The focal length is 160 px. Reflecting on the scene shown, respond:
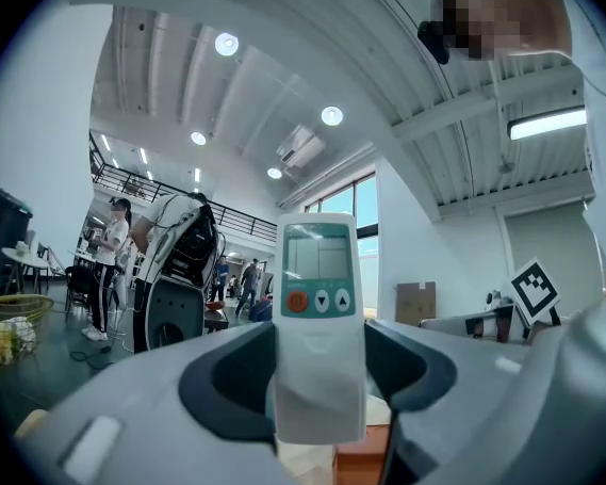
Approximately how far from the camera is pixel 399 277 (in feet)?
8.84

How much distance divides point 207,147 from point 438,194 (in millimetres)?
7324

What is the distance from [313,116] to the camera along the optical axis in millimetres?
4119

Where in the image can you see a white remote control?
(316, 319)

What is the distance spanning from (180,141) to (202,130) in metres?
0.92

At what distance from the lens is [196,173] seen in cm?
535.0

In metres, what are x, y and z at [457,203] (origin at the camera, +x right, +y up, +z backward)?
(2.619, 0.688, -2.017)

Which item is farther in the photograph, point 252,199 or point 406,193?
point 252,199

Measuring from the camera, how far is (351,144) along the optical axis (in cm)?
420.5

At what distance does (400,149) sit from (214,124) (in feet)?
20.91

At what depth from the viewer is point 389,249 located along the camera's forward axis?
9.924 ft

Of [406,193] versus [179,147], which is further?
[179,147]

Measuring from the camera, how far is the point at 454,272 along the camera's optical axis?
1945 mm

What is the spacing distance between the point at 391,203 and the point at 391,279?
5.523 ft

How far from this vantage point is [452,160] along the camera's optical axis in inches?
53.30

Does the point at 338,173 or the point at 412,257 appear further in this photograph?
the point at 338,173

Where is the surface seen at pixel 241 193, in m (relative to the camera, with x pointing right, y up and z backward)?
(-2.503, 1.964, -6.204)

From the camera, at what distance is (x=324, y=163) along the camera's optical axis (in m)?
5.25
